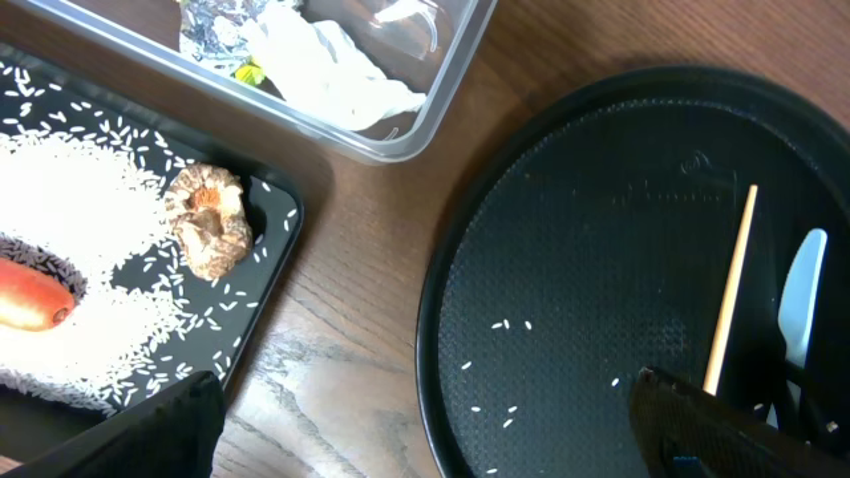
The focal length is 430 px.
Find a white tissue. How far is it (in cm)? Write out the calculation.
Position in the image: (335, 86)
Opposite edges: (296, 109), (352, 41)
Apparent size = √((352 - 296)² + (109 - 41)²) = 88 px
True size ≈ 5.1 cm
Distance = focal length · true size / apparent size = 430 · 5.1 / 88 = 24.9 cm
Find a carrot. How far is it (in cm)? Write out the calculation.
Position in the image: (36, 303)
Opposite edges: (21, 328), (40, 272)
Apparent size = √((40 - 21)² + (328 - 272)²) = 59 px
True size ≈ 3.0 cm
Distance = focal length · true size / apparent size = 430 · 3.0 / 59 = 21.9 cm
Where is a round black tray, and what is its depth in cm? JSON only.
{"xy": [582, 252], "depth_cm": 28.5}
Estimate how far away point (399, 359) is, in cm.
27.4
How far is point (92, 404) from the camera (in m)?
0.25
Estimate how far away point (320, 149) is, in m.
0.27
